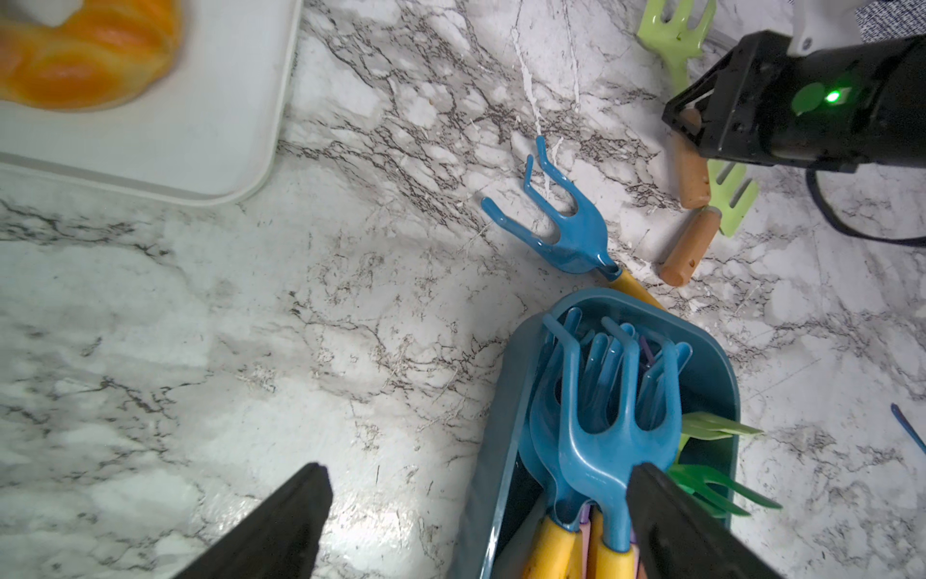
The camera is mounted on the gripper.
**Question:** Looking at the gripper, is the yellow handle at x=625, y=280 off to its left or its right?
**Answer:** Right

